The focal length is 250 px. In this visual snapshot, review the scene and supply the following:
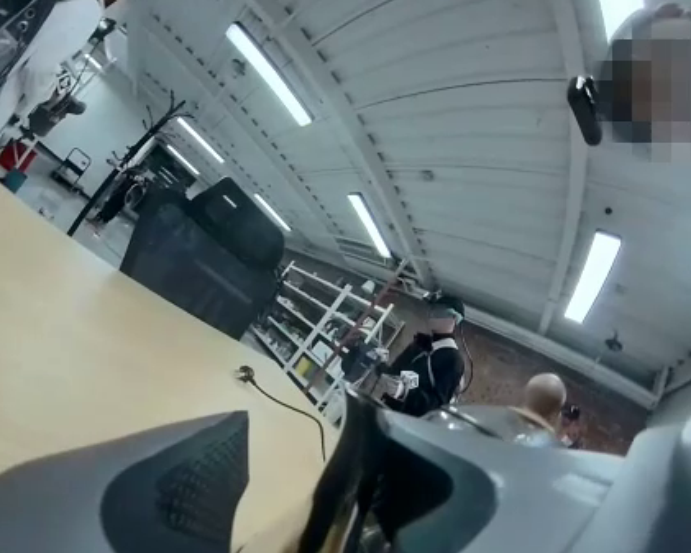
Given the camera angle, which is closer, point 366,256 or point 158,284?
point 158,284

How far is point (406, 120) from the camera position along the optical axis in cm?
160.5

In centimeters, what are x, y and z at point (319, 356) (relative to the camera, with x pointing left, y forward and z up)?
(32.2, 305.2, -103.6)

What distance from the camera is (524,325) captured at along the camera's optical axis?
8.710 feet

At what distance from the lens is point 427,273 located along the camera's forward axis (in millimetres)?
3157

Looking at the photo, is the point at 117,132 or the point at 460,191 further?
the point at 117,132

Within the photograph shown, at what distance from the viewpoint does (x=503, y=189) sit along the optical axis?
62.41 inches

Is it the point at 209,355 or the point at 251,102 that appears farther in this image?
the point at 251,102

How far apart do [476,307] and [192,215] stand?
11.074ft

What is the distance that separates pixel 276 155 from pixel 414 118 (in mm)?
1937

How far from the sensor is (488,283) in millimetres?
2547

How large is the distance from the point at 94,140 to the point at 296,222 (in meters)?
3.531

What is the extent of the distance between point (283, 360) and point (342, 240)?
6.378 ft

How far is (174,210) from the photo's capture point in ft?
1.357

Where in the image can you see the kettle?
[347, 535]

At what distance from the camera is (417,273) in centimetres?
311.0

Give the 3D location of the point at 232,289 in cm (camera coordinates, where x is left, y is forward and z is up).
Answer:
(26.9, 54.7, -2.9)

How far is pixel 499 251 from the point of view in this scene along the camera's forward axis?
2086 millimetres
